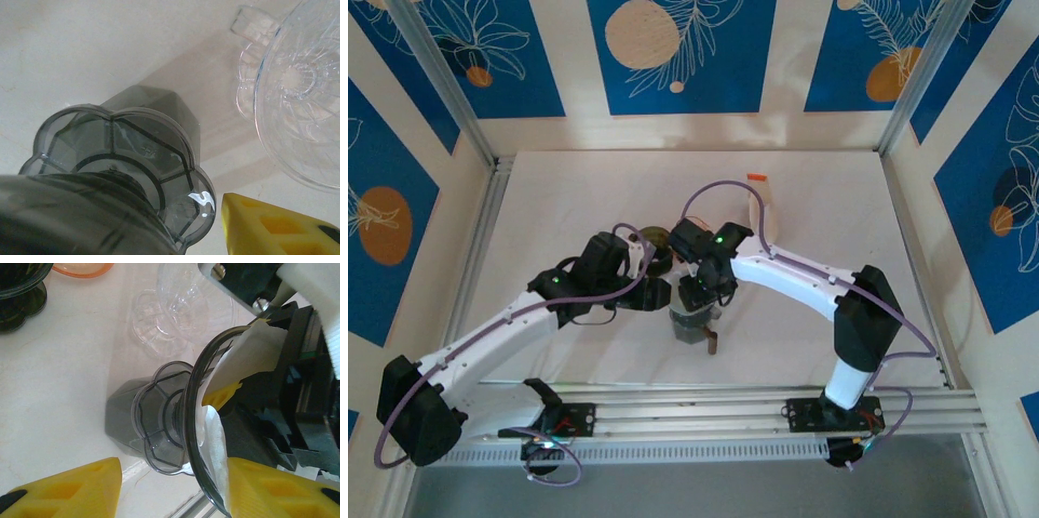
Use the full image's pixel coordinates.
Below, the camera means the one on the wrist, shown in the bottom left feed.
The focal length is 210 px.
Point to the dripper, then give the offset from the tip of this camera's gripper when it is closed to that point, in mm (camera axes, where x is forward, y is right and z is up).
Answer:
[193, 406], offset (-7, 8, 28)

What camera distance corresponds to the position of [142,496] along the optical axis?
0.252 m

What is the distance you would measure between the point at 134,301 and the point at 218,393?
0.210 metres

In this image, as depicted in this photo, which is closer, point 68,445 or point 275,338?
point 275,338

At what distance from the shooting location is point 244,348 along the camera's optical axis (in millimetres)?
102

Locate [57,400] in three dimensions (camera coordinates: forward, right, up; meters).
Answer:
(0.213, -0.116, -0.011)

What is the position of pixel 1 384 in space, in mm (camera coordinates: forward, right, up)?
(190, -155, 6)

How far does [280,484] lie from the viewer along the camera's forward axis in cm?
7.1

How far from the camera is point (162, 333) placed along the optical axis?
0.941ft

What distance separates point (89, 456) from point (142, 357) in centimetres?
13.2

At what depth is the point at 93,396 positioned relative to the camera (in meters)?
0.232

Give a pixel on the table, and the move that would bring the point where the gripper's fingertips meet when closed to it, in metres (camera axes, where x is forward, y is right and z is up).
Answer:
[53, 380], offset (0.119, -0.121, 0.045)

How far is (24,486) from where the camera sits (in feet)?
0.220

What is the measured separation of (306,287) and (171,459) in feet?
0.444

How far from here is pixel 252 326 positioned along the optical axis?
103mm

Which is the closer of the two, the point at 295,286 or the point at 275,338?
the point at 295,286

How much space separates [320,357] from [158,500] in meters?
0.247

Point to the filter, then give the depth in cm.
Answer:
(255, 350), 10.4 cm

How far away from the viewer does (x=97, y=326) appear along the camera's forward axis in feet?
0.790

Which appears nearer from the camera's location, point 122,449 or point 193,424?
point 193,424
